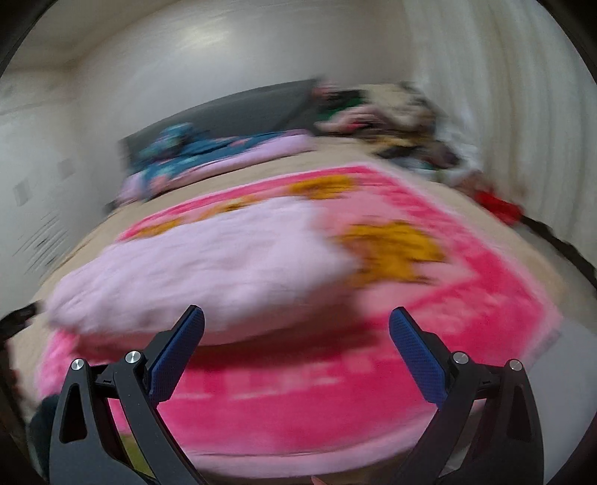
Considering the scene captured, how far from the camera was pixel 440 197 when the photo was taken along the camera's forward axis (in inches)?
20.46

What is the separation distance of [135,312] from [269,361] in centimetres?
18.8

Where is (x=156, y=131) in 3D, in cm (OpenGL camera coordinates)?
(-145.2, 116.2, -181.9)

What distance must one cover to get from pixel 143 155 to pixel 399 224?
1939mm

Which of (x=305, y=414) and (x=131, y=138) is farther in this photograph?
(x=131, y=138)

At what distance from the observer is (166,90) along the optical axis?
1.76 m

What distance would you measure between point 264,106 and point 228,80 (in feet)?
1.81

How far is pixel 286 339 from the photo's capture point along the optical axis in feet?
0.90

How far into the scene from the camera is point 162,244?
337mm

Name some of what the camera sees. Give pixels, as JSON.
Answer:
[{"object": "pale curtain", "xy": [522, 112]}]

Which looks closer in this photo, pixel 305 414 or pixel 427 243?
pixel 305 414

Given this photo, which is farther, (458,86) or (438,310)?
(458,86)

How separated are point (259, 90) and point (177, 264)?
228.7 cm

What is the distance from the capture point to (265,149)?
1392 millimetres

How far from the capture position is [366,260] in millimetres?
363

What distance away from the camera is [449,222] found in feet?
1.35

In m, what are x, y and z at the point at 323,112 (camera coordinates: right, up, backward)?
(0.256, 1.288, -1.964)

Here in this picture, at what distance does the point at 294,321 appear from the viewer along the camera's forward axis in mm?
250
